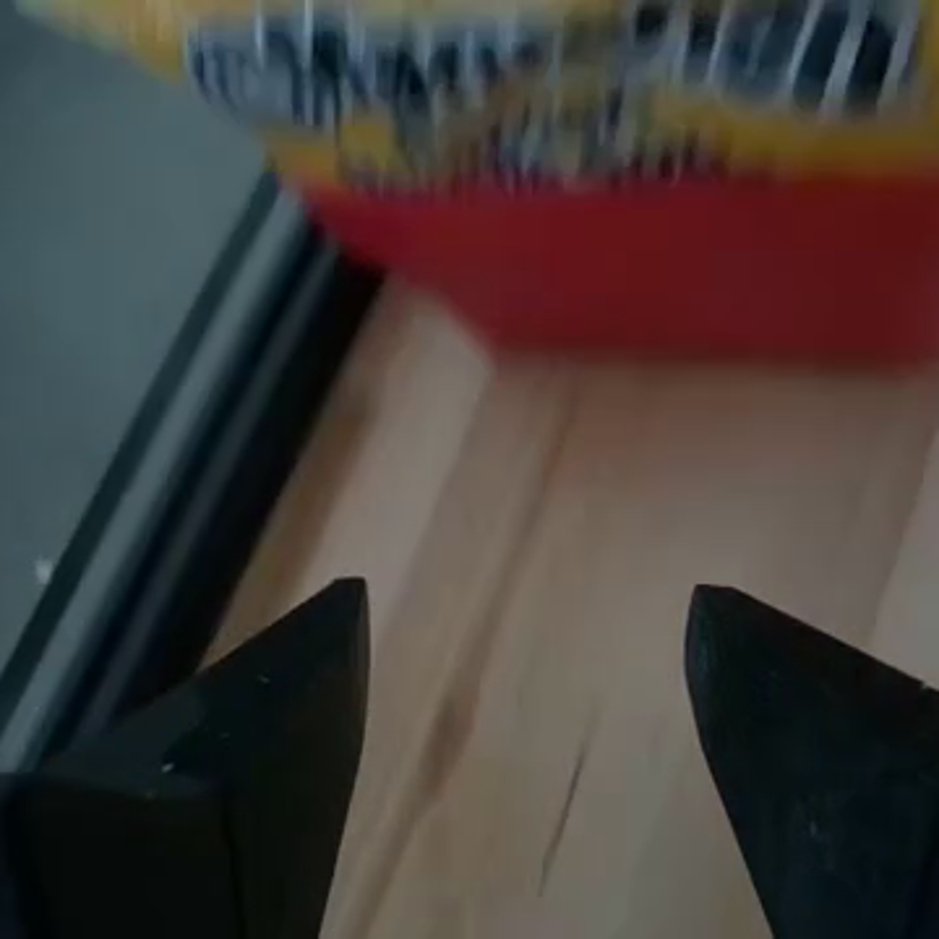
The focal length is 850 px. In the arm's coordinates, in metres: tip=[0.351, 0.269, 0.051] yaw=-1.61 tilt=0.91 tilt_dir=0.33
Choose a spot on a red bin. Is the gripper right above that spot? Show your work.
Red bin: at (757, 269)
Spot straight below the gripper: (645, 705)
Offset right in the picture ≈ 0.034 m
Offset up in the picture ≈ 0.052 m
Picture right, in the arm's axes = (cos(yaw), sin(yaw)) = (cos(-1.61), sin(-1.61)) = (-0.039, -0.999)
Picture up, in the arm's axes = (-sin(yaw), cos(yaw)) = (0.999, -0.039)
Move = offset right × picture right + offset up × picture up = 0.034 × (-0.039, -0.999) + 0.052 × (0.999, -0.039) = (0.051, -0.036) m
Goal = tip + move = (0.351, 0.269) + (0.051, -0.036) = (0.402, 0.233) m
Distance to move = √(0.051² + (-0.036)²) = 0.062 m
Lined up (within 0.02 m)? 0.062 ≥ 0.02, so no
